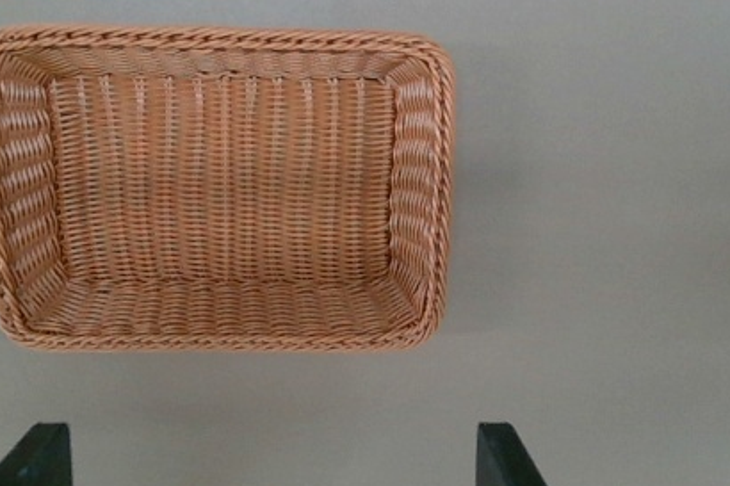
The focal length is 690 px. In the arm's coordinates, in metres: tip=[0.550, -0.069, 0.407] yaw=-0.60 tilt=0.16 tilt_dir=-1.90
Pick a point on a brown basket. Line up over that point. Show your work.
Brown basket: pixel (212, 38)
Going straight down, the gripper lands at: (283, 135)
Gap right in the image ≈ -0.047 m
Gap up in the image ≈ 0.081 m
Image right, in the arm's axes = (cos(yaw), sin(yaw)) = (cos(-0.60), sin(-0.60)) = (0.825, -0.565)
Image up, in the arm's axes = (-sin(yaw), cos(yaw)) = (0.565, 0.825)
Move = gap right · image right + gap up · image up = -0.047 · (0.825, -0.565) + 0.081 · (0.565, 0.825) = (0.007, 0.093) m
Target = tip + move = (0.550, -0.069) + (0.007, 0.093) = (0.557, 0.024) m
Distance to move = √(0.007² + 0.093²) = 0.093 m
Lined up before moving (within 0.02 m)? 0.093 ≥ 0.02, so no
